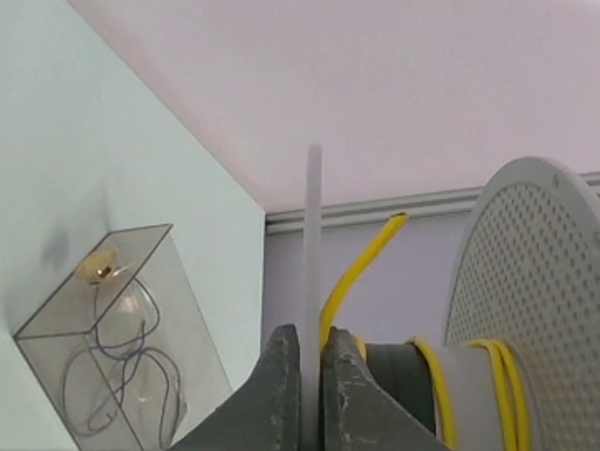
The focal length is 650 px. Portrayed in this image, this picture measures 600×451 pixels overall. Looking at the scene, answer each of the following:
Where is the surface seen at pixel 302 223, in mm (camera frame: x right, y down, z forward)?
(5, -3, 1042)

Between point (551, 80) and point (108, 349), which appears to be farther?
point (551, 80)

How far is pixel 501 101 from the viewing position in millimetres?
752

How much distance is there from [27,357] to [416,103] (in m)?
0.50

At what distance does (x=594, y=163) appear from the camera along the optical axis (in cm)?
88.5

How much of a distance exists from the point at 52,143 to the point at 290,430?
20.20 inches

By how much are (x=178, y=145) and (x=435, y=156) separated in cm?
34.1

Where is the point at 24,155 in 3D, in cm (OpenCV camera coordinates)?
(-21.5, -5.4, 51.5)

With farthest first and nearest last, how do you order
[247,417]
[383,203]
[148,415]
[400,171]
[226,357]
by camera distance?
[383,203], [400,171], [226,357], [148,415], [247,417]

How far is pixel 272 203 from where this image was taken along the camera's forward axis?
100.6cm

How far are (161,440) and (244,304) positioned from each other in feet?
0.91

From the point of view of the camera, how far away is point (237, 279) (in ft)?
2.90

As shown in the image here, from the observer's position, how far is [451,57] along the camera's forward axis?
2.229 ft

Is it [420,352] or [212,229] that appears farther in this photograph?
[212,229]

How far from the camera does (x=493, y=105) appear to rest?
2.491ft

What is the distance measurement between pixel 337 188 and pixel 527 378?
79.4cm

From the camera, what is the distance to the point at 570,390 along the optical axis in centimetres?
14.6

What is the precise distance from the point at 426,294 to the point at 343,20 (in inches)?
18.27

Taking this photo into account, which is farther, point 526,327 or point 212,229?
point 212,229

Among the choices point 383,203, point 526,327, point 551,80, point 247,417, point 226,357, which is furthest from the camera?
point 383,203

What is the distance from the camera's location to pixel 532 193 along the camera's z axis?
173 millimetres

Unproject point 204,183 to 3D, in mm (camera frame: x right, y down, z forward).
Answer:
(-119, -52, 820)

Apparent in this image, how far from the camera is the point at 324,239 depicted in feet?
3.40
